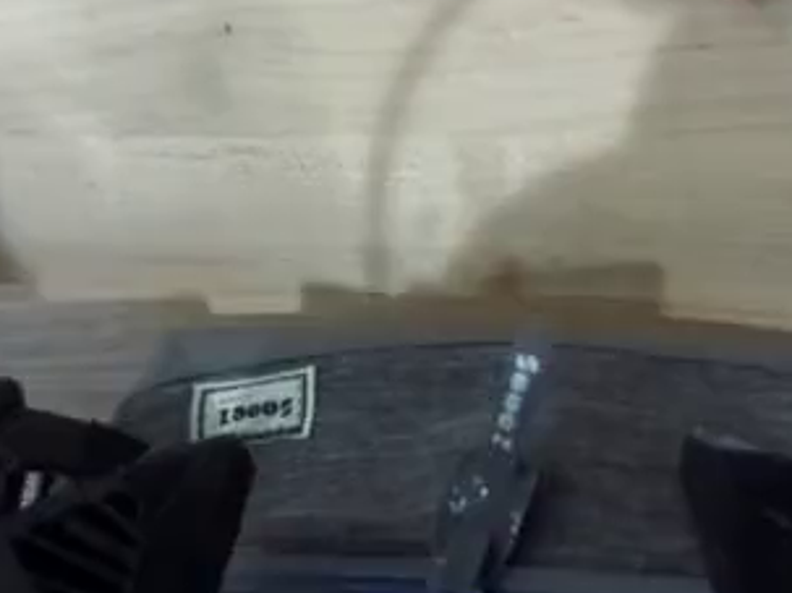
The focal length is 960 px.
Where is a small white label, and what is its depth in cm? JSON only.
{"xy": [254, 408], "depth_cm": 25.5}
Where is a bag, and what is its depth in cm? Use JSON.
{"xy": [660, 461], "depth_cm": 22.2}
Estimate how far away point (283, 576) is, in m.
0.212
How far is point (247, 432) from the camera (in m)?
0.252
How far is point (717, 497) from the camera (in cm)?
16.4
